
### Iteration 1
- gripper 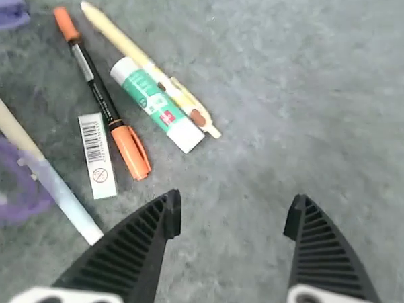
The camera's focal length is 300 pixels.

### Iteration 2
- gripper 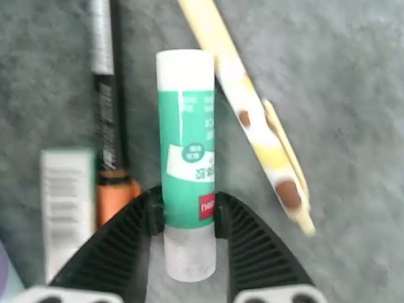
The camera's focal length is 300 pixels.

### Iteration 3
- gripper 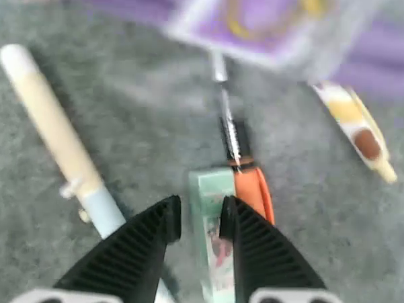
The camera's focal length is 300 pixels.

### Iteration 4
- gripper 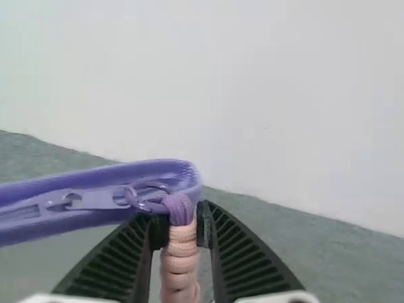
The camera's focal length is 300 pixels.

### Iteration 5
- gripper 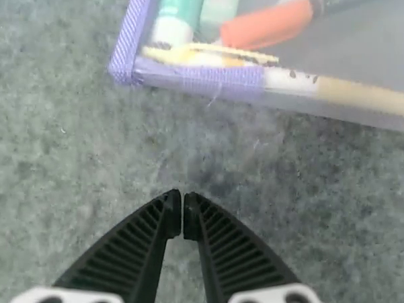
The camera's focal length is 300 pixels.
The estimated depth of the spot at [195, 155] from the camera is 15.0 cm.
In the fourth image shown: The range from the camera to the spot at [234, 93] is 48.0 cm.
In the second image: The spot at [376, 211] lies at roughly 13.3 cm from the camera.
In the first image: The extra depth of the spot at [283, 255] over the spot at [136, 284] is 14.6 cm.
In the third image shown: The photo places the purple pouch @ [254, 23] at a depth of 13.2 cm.
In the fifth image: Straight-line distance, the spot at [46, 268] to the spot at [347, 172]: 14.8 cm.
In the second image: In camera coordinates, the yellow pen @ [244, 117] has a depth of 11.4 cm.
